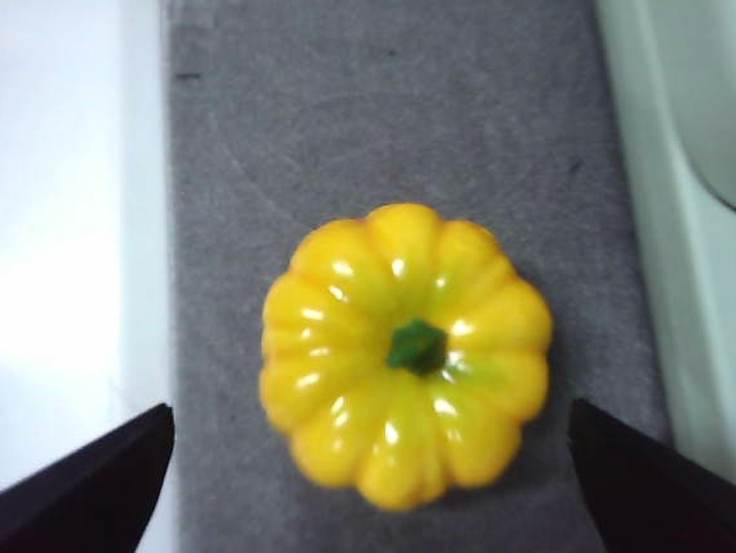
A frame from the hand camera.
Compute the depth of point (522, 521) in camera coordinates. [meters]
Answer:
0.182m
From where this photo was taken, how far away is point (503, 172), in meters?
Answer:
0.205m
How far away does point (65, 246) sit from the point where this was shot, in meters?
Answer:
0.201m
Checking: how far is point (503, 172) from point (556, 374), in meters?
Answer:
0.072m
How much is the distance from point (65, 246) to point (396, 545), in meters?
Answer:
0.149m
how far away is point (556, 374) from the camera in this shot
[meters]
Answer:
0.190m
